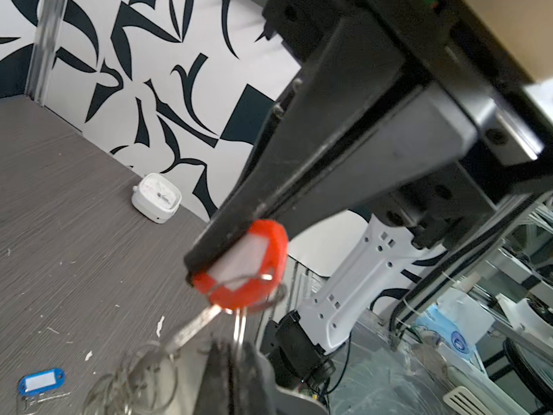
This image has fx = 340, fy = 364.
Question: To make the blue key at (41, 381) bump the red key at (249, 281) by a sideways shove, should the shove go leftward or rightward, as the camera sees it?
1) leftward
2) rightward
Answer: 2) rightward

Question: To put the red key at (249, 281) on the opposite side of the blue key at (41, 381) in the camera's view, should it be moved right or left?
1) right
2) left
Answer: 2) left

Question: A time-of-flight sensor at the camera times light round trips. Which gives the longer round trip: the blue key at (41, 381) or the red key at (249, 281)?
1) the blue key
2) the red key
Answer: 1) the blue key

